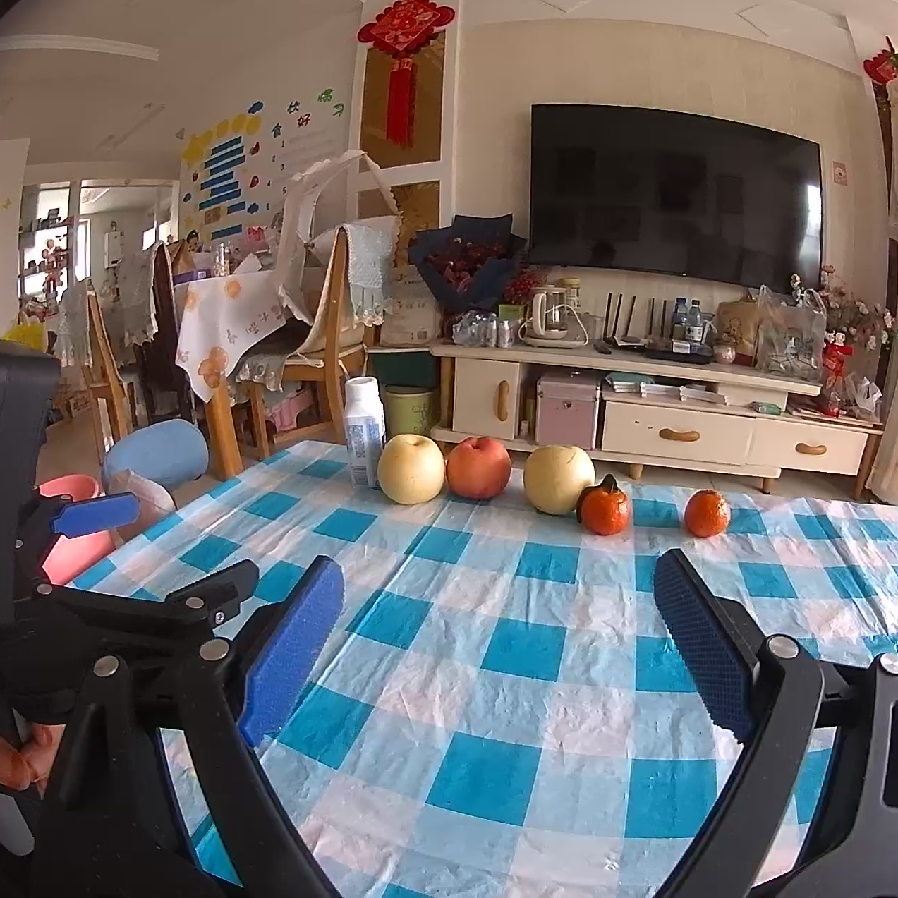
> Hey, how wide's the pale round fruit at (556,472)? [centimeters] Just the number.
7.8
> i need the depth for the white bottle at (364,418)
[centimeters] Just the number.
49.1
